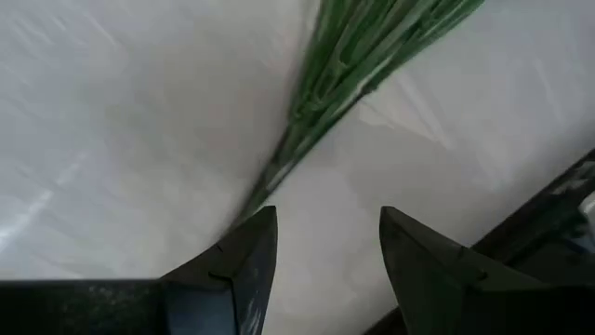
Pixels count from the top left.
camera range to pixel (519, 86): 137 mm
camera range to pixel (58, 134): 100 mm
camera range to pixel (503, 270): 63 mm
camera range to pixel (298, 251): 146 mm
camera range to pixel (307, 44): 107 mm
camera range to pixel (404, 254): 84 mm
